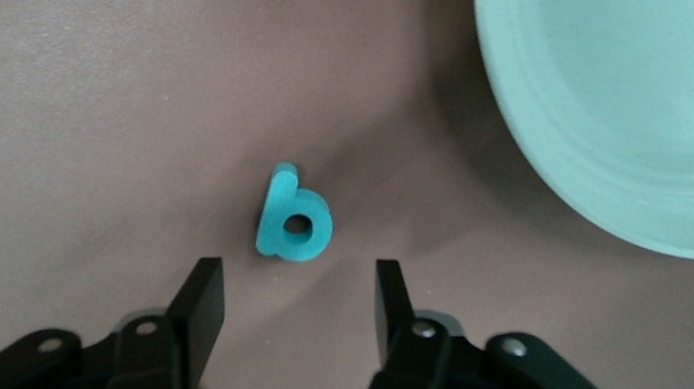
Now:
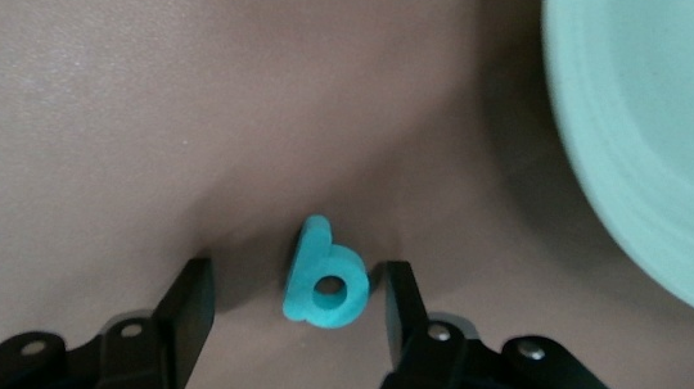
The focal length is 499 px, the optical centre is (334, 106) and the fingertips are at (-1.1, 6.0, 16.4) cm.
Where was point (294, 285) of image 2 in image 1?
[265, 224]
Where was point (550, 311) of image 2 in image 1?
[494, 248]
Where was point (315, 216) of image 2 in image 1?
[284, 163]
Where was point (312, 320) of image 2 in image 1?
[283, 254]
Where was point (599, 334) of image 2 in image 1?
[537, 267]
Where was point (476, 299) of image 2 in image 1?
[436, 251]
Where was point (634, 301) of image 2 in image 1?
[562, 232]
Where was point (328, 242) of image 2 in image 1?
[295, 185]
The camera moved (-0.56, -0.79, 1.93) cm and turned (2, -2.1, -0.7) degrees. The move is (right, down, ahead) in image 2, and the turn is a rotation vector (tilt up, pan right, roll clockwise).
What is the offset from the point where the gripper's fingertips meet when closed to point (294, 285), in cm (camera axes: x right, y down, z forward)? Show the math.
Match in image 1: (265, 224)
Lens distortion: small
With the camera's turn undone = (265, 224) rotated by (-2, 2.1, 0.7) degrees = (281, 241)
Shift in y = 241 - 285 = -44 px
Pixels from centre = 241 - 106 = 135 px
Depth = (focal length · move down - pixels from centre · move ahead) / shift = (499 · (-0.79) - 135 · 1.93) / (-44) = (-394.21 - 260.55) / (-44) = -654.76 / (-44) = 14.9 cm
Right of the camera = (x - centre x) · depth / focal length = (294 - 334) · 14.9 / 499 = -1.2 cm
Down from the camera = (y - centre y) · depth / focal length = (285 - 106) · 14.9 / 499 = 5.3 cm
Offset = (right, down, depth) - fingertips = (-1.2, 5.3, 14.9) - (-1.1, 6.0, 16.4) = (-0.1, -0.7, -1.5) cm
Between the fingers? yes
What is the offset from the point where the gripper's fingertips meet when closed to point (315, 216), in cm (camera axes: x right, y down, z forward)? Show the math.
Match in image 1: (284, 163)
Lens distortion: small
With the camera's turn undone = (284, 163) rotated by (-2, 2.1, 0.7) degrees = (301, 180)
Shift in y = 180 - 216 = -36 px
Pixels from centre = 180 - 106 = 74 px
Depth = (focal length · move down - pixels from centre · move ahead) / shift = (499 · (-0.79) - 74 · 1.93) / (-36) = (-394.21 - 142.82) / (-36) = -537.03 / (-36) = 14.9 cm
Right of the camera = (x - centre x) · depth / focal length = (315 - 334) · 14.9 / 499 = -0.6 cm
Down from the camera = (y - centre y) · depth / focal length = (216 - 106) · 14.9 / 499 = 3.3 cm
Offset = (right, down, depth) - fingertips = (-0.6, 3.3, 14.9) - (-1.1, 6.0, 16.4) = (0.5, -2.7, -1.5) cm
Between the fingers? no
